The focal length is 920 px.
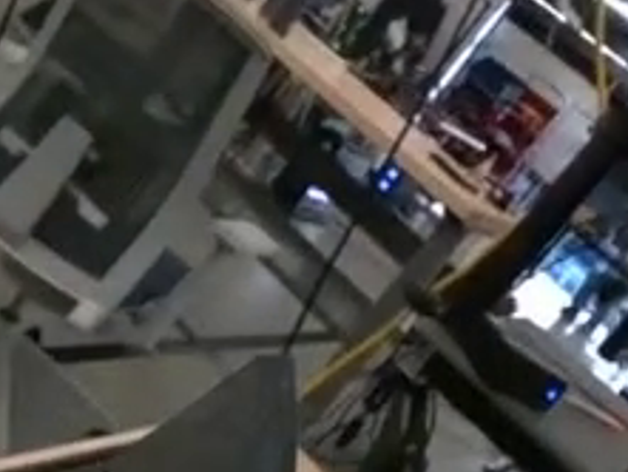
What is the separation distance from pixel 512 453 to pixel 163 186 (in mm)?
942

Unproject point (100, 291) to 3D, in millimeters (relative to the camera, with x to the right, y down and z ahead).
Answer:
(-400, 105, 1796)

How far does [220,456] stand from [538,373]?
3.539 feet

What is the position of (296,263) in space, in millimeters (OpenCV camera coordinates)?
(-51, 94, 3251)

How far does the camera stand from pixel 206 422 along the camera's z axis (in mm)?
85

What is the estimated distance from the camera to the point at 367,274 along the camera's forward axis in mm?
3273

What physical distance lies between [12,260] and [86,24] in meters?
0.486

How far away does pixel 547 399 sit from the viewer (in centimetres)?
112.5

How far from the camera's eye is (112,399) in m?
2.387

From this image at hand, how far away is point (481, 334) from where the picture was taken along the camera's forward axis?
3.729 ft

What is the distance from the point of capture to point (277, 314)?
3483 millimetres

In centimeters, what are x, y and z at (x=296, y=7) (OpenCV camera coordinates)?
(-4.7, -72.8, 294.9)

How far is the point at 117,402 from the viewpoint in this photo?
2396 millimetres

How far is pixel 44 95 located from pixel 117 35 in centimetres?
19.2

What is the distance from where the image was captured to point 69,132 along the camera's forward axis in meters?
1.819

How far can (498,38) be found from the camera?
4.526 m
